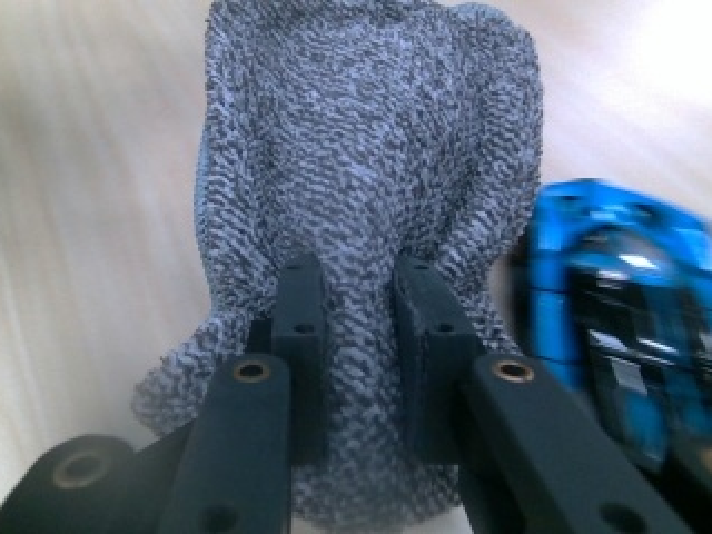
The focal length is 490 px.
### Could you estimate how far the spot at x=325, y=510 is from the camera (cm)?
Depth: 7.8 cm.

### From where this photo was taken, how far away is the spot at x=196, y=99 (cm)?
25.6 cm or so.

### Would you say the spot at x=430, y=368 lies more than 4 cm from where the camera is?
yes

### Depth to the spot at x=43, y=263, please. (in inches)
I'd estimate 7.6 in.

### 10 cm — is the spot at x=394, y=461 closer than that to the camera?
yes

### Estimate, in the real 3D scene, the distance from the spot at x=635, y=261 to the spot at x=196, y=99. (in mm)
Around 218 mm, point to point.

